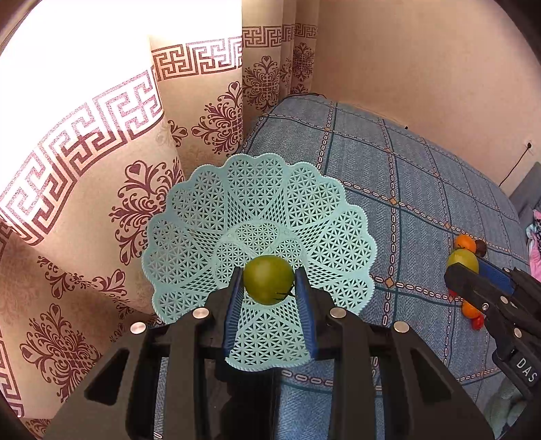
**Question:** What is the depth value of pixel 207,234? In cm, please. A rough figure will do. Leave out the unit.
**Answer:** 23

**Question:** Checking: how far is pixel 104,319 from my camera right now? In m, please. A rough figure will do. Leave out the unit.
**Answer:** 0.22

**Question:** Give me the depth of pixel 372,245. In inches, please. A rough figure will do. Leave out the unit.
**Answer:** 7

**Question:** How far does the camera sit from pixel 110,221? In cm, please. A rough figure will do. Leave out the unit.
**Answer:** 15

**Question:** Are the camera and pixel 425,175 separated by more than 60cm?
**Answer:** no

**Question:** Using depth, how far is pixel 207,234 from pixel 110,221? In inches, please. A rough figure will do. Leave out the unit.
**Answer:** 4

